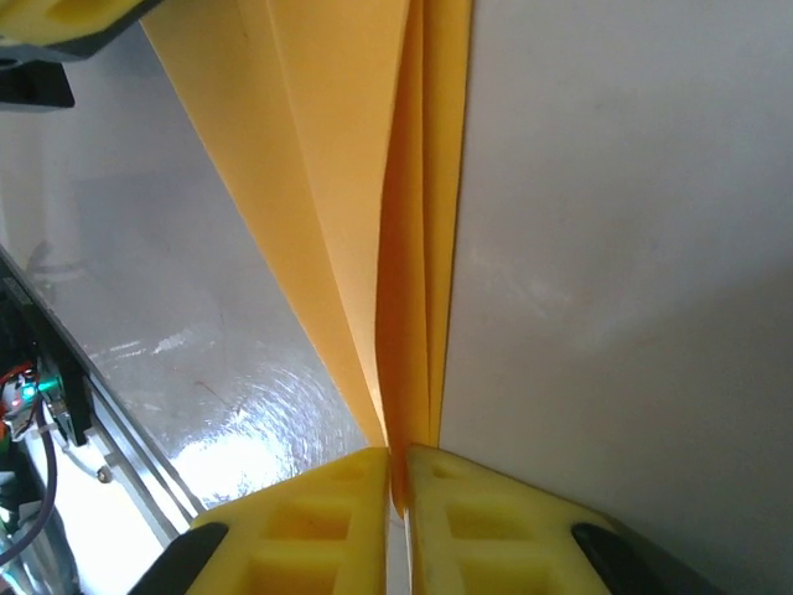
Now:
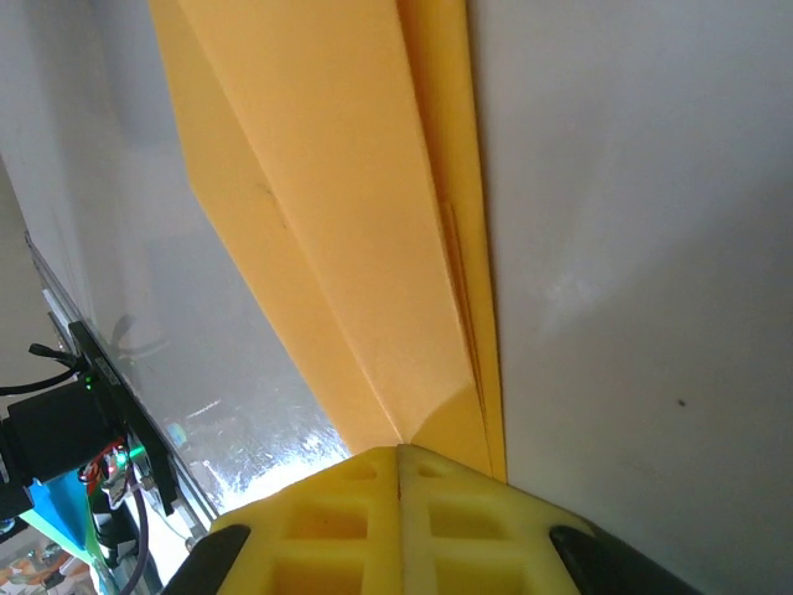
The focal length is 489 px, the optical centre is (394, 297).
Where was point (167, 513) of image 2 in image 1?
[79, 444]
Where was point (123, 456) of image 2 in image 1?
[31, 388]
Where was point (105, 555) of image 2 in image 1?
[5, 519]
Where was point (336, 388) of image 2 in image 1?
[278, 176]
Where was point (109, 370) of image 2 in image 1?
[20, 290]
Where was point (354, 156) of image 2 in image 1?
out of view
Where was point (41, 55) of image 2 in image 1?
out of view
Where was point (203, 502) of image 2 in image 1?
[121, 417]
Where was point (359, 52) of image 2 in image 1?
out of view
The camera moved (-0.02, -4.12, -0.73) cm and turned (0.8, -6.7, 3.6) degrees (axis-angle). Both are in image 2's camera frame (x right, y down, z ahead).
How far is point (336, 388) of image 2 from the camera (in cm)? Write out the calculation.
Match in image 1: (278, 176)
Lens distortion: small
With the camera's turn undone = (278, 176) rotated by (-0.8, 6.7, -3.6) degrees = (330, 191)
Shift in y = 191 − 388 = -197 px
Pixels from centre = 191 − 297 = -106 px
Depth = (focal length × move down − pixels from centre × move ahead) ÷ shift = (489 × (-4.12) − (-106) × (-0.73)) ÷ (-197) = (-2014.68 − 77.38) ÷ (-197) = -2092.06 ÷ (-197) = 10.6 cm
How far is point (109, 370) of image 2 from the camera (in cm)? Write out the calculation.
Match in image 1: (20, 290)
Lens distortion: small
With the camera's turn undone = (20, 290) rotated by (-0.8, 6.7, -3.6) degrees = (104, 317)
Shift in y = 317 − 370 = -53 px
Pixels from centre = 317 − 297 = 20 px
Depth = (focal length × move down − pixels from centre × move ahead) ÷ shift = (489 × (-4.12) − 20 × (-0.73)) ÷ (-53) = (-2014.68 − (-14.6)) ÷ (-53) = -2000.08 ÷ (-53) = 37.7 cm
